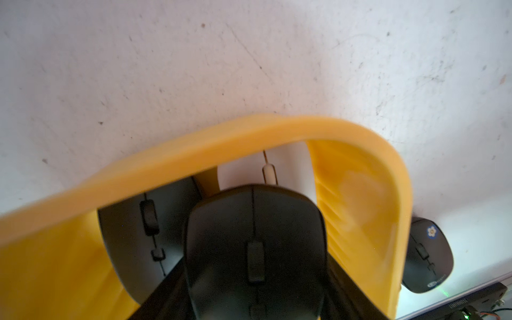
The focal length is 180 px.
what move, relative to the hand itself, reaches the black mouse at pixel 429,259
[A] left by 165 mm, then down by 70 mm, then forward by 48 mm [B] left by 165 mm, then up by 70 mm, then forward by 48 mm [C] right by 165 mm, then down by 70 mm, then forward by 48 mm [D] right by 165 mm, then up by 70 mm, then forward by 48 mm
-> [C] right by 165 mm, then down by 70 mm, then forward by 48 mm
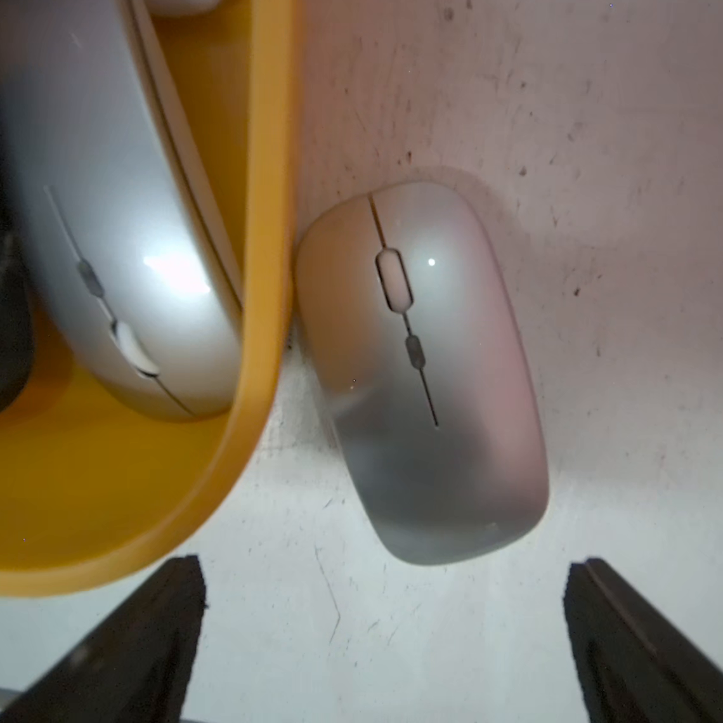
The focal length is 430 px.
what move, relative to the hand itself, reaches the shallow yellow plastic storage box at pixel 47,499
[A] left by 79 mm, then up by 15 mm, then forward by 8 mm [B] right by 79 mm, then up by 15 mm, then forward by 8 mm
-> [A] left by 79 mm, then up by 15 mm, then forward by 8 mm
